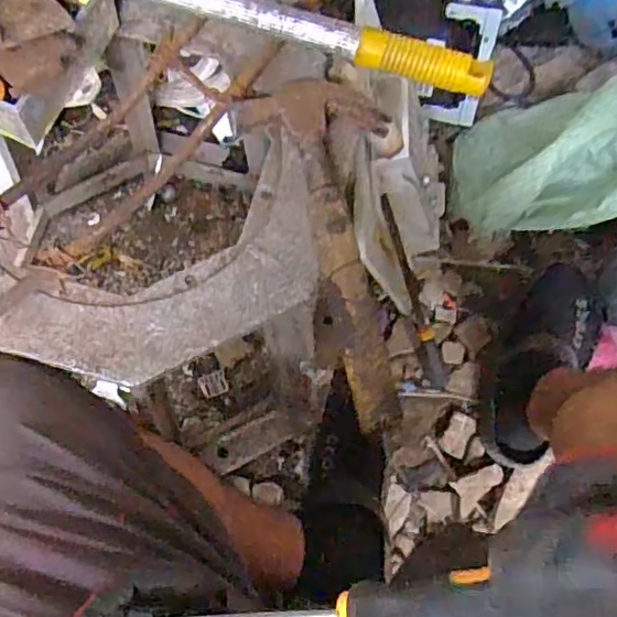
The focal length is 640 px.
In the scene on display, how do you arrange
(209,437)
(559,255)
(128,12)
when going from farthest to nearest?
(559,255)
(209,437)
(128,12)

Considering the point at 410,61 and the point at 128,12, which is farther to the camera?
the point at 128,12

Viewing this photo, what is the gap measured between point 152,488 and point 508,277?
62.0 centimetres

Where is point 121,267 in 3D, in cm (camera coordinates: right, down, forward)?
(-27.4, -5.9, 90.9)

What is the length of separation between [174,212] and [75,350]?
473 millimetres

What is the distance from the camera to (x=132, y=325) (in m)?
0.50

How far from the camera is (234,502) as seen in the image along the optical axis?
0.60 m

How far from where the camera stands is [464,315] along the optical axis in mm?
935

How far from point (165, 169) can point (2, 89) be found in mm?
431

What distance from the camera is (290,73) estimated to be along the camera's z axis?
0.62m

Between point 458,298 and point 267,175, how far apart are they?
44.9cm

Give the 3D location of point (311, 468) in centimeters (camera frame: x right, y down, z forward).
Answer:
(0.2, 21.0, 81.9)

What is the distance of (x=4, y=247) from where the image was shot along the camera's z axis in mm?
519

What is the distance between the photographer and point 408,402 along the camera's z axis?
0.89 meters

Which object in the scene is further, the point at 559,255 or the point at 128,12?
the point at 559,255

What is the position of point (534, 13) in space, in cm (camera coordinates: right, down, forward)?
(31.9, -42.2, 102.5)

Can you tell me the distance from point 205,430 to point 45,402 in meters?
0.37

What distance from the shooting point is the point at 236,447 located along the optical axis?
2.631 ft

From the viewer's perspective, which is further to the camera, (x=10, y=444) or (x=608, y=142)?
(x=608, y=142)

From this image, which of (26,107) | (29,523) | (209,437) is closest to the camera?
(29,523)

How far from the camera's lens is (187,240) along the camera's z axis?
931 mm

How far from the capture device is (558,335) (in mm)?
857

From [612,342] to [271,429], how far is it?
1.473 feet
